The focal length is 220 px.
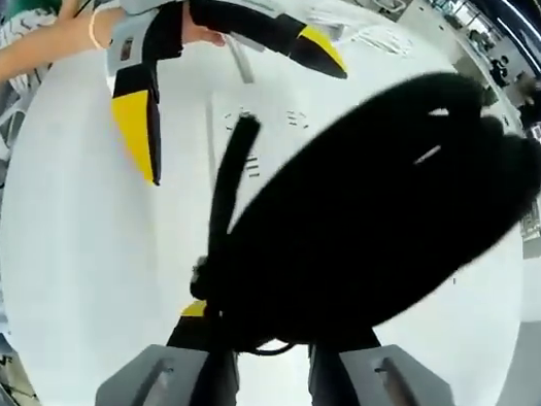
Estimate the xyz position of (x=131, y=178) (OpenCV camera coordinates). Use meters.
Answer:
(-0.126, -0.022, 0.168)

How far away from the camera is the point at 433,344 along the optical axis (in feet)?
0.588

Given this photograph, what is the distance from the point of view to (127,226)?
15.7cm

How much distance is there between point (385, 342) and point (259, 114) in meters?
0.259

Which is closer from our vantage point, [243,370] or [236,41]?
[243,370]

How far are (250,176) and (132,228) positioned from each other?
111 mm

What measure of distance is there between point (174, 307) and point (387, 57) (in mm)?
518

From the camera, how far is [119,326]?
0.431 ft

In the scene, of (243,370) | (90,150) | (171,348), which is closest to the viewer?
(171,348)

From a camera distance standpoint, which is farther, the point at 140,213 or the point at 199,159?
the point at 199,159

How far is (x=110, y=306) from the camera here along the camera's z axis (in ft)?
0.442

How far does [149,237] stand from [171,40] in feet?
0.517

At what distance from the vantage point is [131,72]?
0.085 metres

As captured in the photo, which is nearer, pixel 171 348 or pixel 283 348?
pixel 171 348

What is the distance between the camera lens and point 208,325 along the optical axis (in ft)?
0.266

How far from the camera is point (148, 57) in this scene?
3.62 inches

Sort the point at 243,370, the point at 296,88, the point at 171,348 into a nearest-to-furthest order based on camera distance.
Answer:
the point at 171,348 < the point at 243,370 < the point at 296,88

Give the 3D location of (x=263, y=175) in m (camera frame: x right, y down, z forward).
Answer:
(-0.005, -0.020, 0.160)

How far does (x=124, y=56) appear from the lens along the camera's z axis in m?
0.084

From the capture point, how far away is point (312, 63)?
141 millimetres

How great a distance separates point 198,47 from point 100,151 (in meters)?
0.182

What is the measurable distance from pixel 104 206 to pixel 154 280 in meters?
0.082

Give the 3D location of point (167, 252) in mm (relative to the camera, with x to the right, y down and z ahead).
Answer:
(-84, 40, 159)
